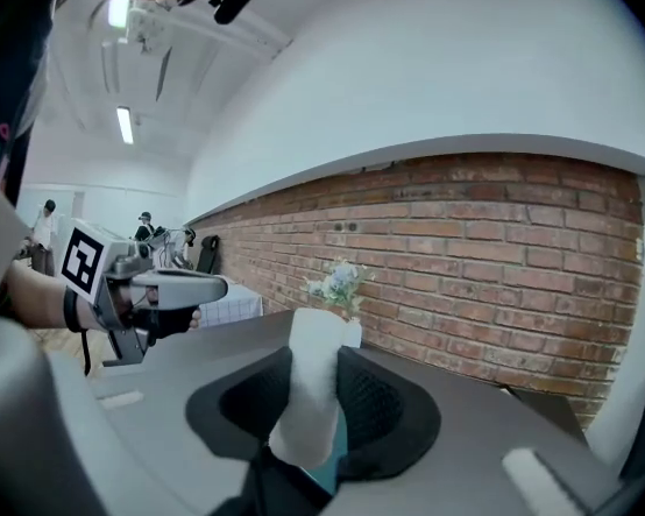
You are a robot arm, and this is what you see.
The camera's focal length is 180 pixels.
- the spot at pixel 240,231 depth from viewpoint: 1.38m
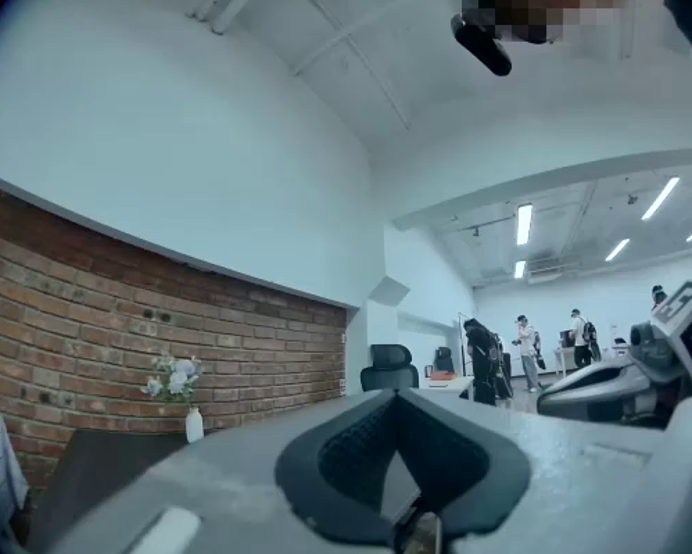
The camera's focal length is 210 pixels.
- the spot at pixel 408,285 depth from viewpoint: 1.57m
